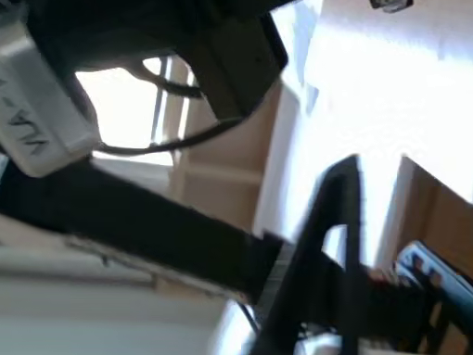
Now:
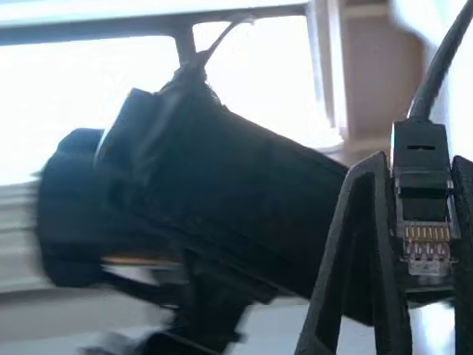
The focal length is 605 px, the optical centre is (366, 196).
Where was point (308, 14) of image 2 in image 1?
hidden
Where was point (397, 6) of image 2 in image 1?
hidden
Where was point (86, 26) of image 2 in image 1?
out of view
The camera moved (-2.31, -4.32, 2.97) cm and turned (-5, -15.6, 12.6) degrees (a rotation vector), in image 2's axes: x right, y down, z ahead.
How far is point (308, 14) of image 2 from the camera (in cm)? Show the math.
Same point in image 1: hidden, so can't triangulate
Depth ≈ 255.4 cm
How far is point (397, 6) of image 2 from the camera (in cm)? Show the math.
Same point in image 1: hidden, so can't triangulate
Depth ≈ 232.0 cm
